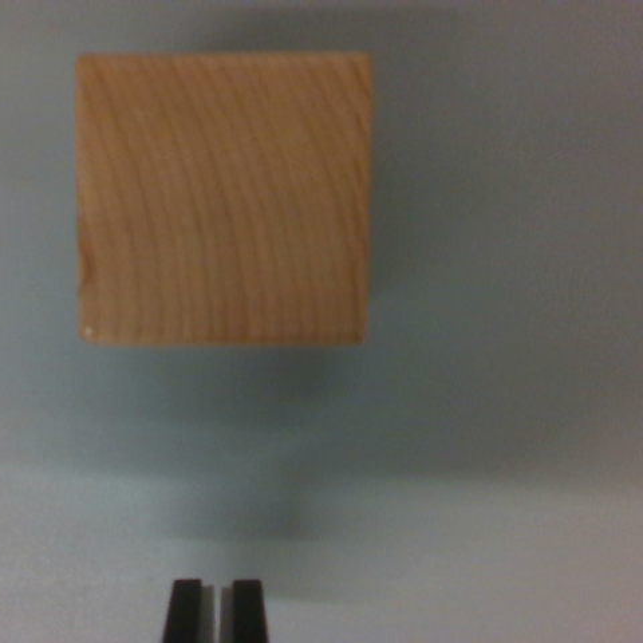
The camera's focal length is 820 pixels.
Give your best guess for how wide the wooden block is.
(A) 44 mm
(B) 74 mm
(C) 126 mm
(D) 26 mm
(A) 44 mm
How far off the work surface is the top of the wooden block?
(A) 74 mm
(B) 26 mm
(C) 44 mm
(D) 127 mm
(C) 44 mm
